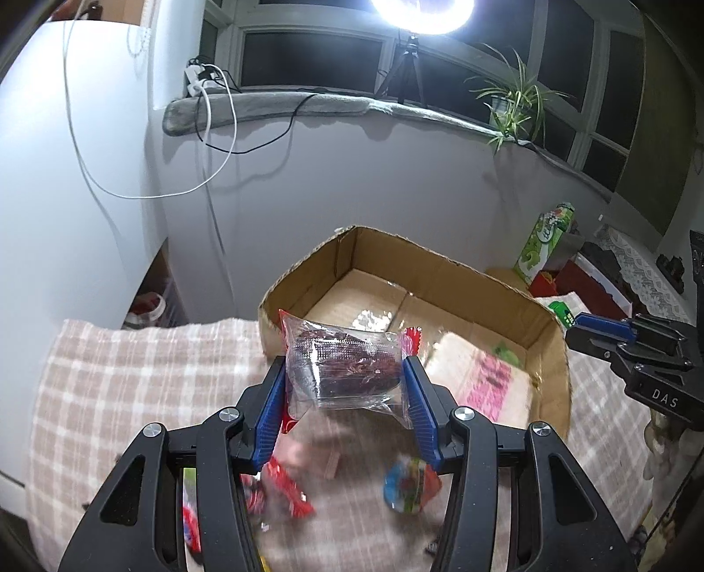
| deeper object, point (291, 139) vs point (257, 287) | point (257, 287) |
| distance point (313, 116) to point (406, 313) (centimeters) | 43.2 |
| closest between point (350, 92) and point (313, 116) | point (313, 116) |
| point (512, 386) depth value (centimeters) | 18.3 |
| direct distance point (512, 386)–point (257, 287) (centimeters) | 67.0 |
